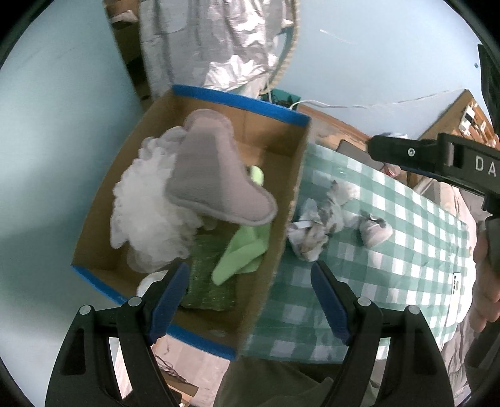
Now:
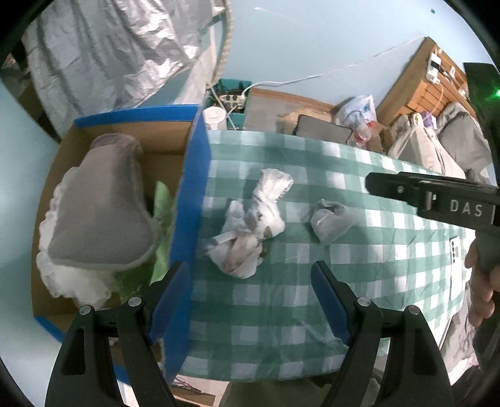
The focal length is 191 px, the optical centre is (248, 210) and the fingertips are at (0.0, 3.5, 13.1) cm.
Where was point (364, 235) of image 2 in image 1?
[392, 249]
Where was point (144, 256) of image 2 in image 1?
[267, 219]
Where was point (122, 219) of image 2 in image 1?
[245, 184]
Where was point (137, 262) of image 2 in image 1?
[261, 222]
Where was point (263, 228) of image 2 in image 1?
[331, 224]
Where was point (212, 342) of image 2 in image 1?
[264, 317]
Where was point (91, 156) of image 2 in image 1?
[201, 124]
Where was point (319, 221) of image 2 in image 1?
[368, 228]
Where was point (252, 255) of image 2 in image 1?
[319, 244]
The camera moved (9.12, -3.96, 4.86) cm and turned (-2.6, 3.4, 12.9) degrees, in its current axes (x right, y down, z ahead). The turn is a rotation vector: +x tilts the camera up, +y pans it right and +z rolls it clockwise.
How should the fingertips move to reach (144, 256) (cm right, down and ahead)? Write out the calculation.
In image 1: (267, 219)
Lens distortion: too large to triangulate
Depth: about 13.4 cm
Right of the camera: about -8.4 cm
Down from the camera: about 3.7 cm
From the fingertips = (right, down, depth) - fingertips = (-8.4, 3.7, 13.4) - (0.0, 3.5, 13.1) = (-8.4, 0.2, 0.3) cm
If I closed now, would that point be between the fingertips? no
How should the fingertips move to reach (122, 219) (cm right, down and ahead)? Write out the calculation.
In image 1: (245, 184)
Lens distortion: too large to triangulate
Depth: about 14.3 cm
Right of the camera: about -11.1 cm
Down from the camera: about 0.8 cm
From the fingertips = (right, down, depth) - fingertips = (-11.1, 0.8, 14.3) - (0.0, 3.5, 13.1) = (-11.1, -2.7, 1.2) cm
If I closed now, would that point be between the fingertips? no
